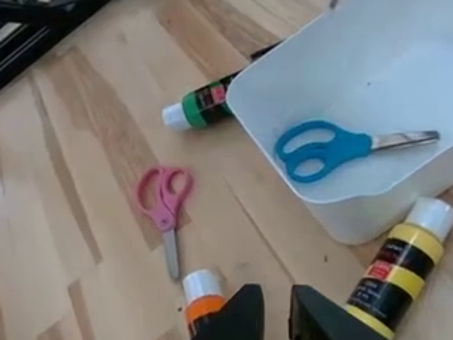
Seen from the wrist camera, should the robot steer its gripper right or left to retreat from the blue-handled scissors?
Answer:
Left.
Which has less clearance from the photo's top edge, the paint bottle near 385,292 or the blue-handled scissors?
Answer:
The blue-handled scissors.
If you push the blue-handled scissors sideways from its left side, as seen from the camera, does it move toward the gripper or away from the gripper?
Answer:
Away from the gripper.
If the left half of the photo were blacked out, could you still see the paint bottle near 385,292?
Answer:
Yes.
To centre the paint bottle near 385,292 in a zoomed-in view, which direction should the image itself be dragged, left or right?
Answer:
Left.
